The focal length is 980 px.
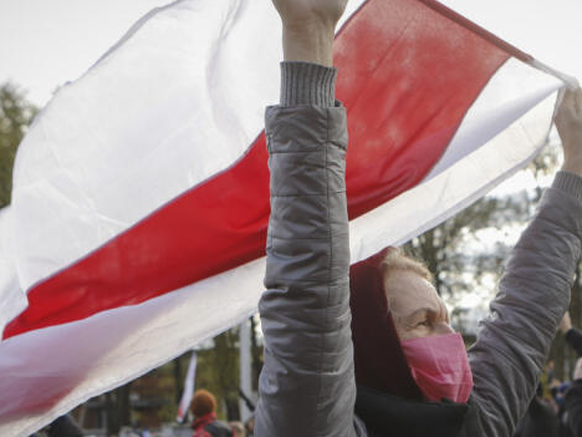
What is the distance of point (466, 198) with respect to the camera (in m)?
3.11

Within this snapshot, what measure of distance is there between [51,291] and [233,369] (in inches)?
1771

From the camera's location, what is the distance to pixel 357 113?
308 cm

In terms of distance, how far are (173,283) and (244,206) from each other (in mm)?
298

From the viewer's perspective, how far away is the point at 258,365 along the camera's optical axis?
140 ft

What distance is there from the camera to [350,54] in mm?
3150

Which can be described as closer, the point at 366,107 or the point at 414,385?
the point at 414,385

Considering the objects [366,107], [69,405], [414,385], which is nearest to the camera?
[414,385]

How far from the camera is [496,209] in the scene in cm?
3219

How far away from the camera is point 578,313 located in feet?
110

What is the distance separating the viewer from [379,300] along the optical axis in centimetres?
208

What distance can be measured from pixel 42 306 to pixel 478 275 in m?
29.9

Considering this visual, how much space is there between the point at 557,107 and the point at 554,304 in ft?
2.42

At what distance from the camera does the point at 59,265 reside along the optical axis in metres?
2.87

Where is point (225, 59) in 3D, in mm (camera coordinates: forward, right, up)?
(2937, -188, 466)

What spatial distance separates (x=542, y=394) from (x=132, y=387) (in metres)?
71.2

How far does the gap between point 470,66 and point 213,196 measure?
0.99 meters

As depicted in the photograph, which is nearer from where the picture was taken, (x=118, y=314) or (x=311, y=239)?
(x=311, y=239)

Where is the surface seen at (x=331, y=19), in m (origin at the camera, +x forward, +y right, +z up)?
(1.85, 0.08, 0.37)

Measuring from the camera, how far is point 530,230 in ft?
9.19

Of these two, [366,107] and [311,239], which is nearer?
[311,239]

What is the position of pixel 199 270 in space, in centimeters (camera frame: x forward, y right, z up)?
(285, -26, -15)

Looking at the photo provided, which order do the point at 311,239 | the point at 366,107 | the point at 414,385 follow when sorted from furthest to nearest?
the point at 366,107
the point at 414,385
the point at 311,239
